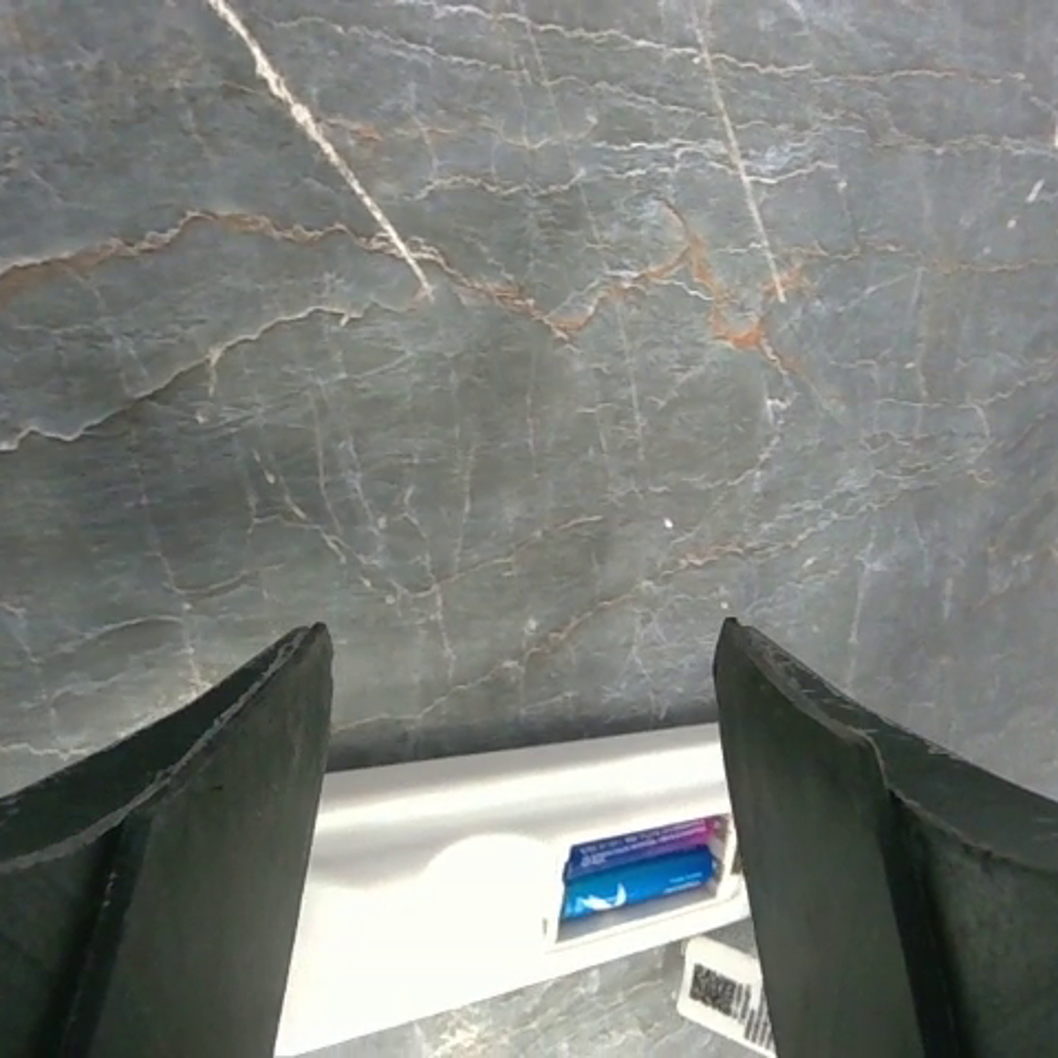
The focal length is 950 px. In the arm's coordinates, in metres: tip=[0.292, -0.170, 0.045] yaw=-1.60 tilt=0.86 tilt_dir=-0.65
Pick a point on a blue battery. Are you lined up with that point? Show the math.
Blue battery: at (675, 871)
Going straight down, the gripper lands at: (418, 601)
Gap right in the image ≈ 0.052 m
Gap up in the image ≈ -0.066 m
Image right, in the arm's axes = (cos(yaw), sin(yaw)) = (cos(-1.60), sin(-1.60)) = (-0.029, -1.000)
Image up, in the arm's axes = (-sin(yaw), cos(yaw)) = (1.000, -0.029)
Move = gap right × image right + gap up × image up = 0.052 × (-0.029, -1.000) + (-0.066) × (1.000, -0.029) = (-0.068, -0.050) m
Goal = tip + move = (0.292, -0.170) + (-0.068, -0.050) = (0.224, -0.220) m
Distance to move = √((-0.068)² + (-0.050)²) = 0.084 m
Lined up (within 0.02 m)? 0.084 ≥ 0.02, so no
